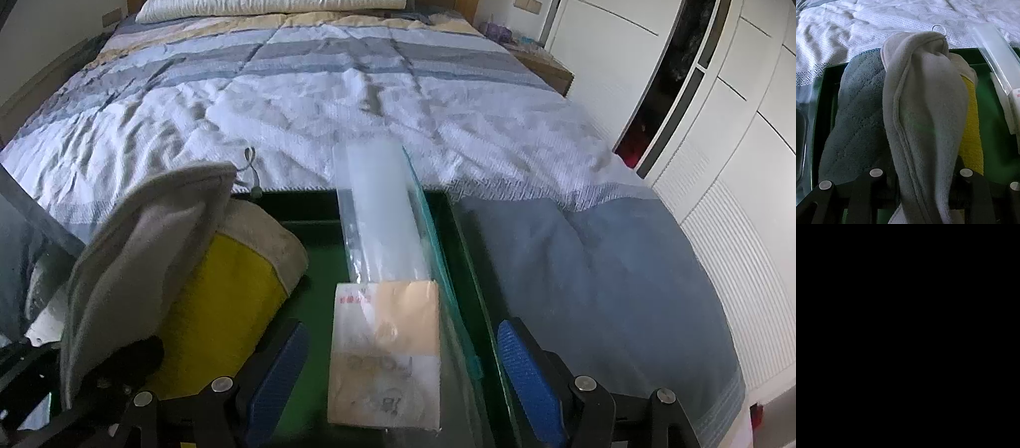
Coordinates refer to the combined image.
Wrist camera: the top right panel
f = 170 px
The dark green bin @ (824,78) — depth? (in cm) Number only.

19.0

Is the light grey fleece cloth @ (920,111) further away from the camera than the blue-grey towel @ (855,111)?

no

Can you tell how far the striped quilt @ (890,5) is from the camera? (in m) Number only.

0.334

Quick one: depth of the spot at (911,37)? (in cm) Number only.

11.7

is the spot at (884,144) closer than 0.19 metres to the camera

yes

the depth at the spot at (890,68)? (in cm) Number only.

10.4

